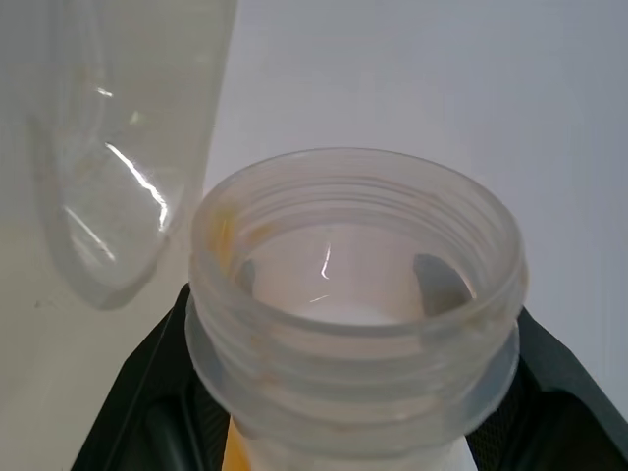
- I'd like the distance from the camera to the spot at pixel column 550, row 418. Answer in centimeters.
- 6.3 centimeters
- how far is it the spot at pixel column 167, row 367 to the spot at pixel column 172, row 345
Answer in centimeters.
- 0.4 centimeters
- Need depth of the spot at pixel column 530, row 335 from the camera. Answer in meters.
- 0.070 meters
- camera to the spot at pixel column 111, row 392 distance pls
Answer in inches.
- 2.5 inches
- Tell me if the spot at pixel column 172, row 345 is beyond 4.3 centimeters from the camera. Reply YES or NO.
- YES
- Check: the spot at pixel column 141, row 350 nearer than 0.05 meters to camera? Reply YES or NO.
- NO
